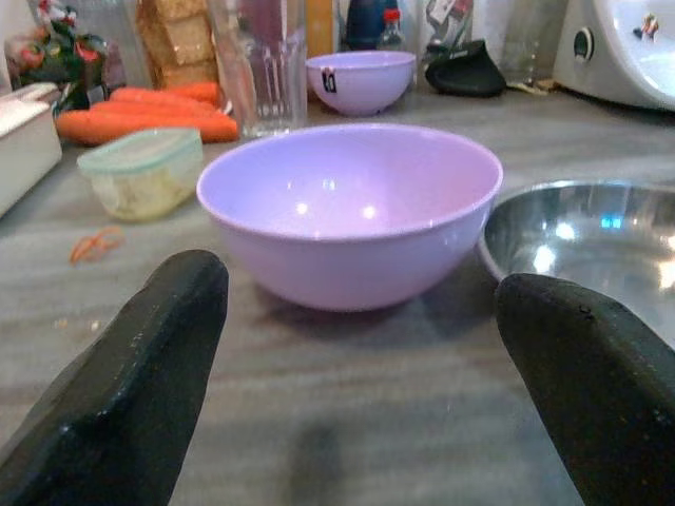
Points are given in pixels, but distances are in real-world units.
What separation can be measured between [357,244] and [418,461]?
0.076 meters

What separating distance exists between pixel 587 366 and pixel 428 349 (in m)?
0.117

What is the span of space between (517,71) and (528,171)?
34.7cm

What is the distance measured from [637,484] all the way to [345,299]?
0.124 m

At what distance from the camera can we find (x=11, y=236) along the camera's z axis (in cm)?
29.9

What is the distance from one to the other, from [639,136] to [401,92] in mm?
252

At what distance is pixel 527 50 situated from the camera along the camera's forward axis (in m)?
0.612

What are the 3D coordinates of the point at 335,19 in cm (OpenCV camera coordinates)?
(-0.6, -31.8, 58.0)

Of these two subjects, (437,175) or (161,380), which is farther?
(437,175)

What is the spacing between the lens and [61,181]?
0.384 metres

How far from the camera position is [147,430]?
0.062 meters

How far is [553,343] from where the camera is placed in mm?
81

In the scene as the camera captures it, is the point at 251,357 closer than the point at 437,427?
No

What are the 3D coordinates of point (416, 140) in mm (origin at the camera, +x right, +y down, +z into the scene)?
(44, -66, 251)

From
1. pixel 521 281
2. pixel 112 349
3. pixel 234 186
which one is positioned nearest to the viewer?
pixel 112 349

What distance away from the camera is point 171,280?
0.082 meters

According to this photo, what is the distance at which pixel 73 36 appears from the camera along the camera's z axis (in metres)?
0.533

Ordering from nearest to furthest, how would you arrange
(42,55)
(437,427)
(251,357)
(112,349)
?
1. (112,349)
2. (437,427)
3. (251,357)
4. (42,55)

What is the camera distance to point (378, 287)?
167mm

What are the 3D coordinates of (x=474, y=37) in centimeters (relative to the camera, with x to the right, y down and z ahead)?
(19.0, -30.7, 60.6)

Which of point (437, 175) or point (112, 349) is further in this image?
point (437, 175)

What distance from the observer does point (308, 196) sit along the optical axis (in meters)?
0.249

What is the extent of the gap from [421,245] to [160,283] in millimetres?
96
